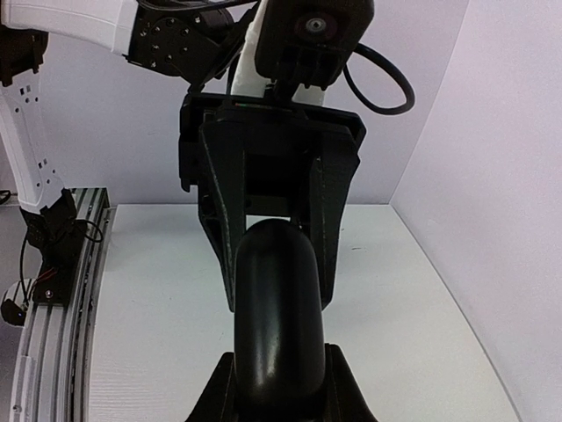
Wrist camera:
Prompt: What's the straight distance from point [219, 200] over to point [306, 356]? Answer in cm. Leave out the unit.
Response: 7.7

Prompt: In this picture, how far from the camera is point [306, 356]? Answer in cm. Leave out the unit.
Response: 6.5

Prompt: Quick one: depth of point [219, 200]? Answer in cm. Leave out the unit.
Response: 12.5

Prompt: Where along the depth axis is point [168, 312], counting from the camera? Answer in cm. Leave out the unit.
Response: 44.5

